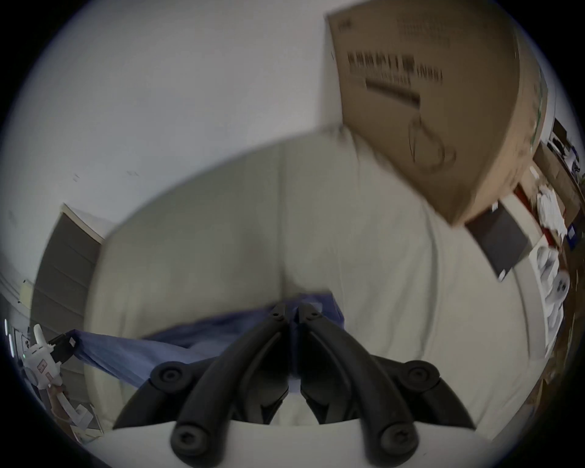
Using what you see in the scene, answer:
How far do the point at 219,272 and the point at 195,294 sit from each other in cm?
7.2

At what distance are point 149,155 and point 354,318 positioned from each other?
840 mm

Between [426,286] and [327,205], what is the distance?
251 mm

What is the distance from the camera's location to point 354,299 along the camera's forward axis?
244mm

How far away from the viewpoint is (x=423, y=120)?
24.5 cm

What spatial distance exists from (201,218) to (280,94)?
49.8cm

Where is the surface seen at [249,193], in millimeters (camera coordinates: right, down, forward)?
(-113, -108, 439)

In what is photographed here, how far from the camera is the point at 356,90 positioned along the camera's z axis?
41.7 cm

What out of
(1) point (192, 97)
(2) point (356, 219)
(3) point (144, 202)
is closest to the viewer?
(2) point (356, 219)

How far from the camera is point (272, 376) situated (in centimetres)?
6.7

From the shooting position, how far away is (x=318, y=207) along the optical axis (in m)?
0.362

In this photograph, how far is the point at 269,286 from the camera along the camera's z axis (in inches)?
11.23

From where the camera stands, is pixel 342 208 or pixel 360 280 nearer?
pixel 360 280

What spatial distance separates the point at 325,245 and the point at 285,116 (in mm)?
535

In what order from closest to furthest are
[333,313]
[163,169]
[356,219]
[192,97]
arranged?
[333,313] < [356,219] < [192,97] < [163,169]

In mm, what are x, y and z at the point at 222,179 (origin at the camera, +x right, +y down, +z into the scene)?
(-227, -178, 517)

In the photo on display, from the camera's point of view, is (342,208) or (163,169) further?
(163,169)

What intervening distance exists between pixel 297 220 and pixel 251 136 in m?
0.451

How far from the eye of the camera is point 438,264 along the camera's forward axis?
23.5 centimetres

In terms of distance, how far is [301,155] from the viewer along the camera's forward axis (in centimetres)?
49.4

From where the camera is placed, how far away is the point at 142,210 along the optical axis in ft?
1.921

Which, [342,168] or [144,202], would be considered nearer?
[342,168]

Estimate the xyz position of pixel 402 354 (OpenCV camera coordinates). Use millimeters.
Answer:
(160, 175, 178)
